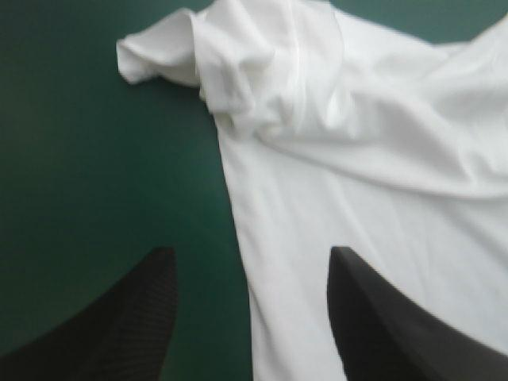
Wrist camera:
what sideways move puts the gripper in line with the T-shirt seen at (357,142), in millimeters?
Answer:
right by 76 millimetres
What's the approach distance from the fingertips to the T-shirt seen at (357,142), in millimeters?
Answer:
168 millimetres
